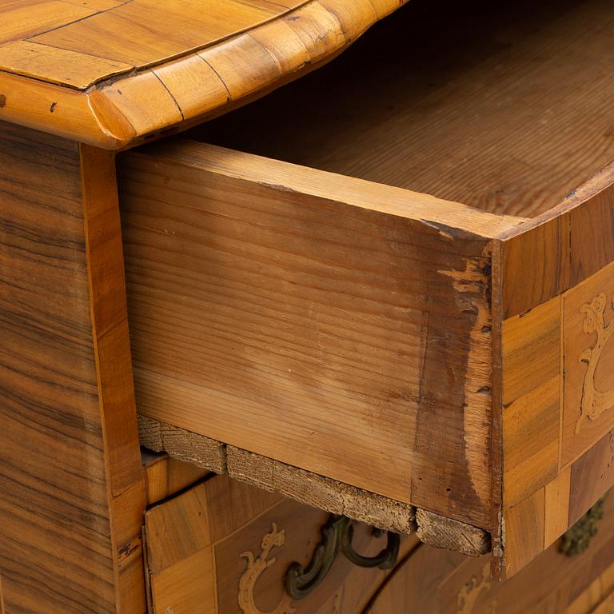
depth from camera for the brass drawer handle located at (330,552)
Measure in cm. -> About 120 cm.
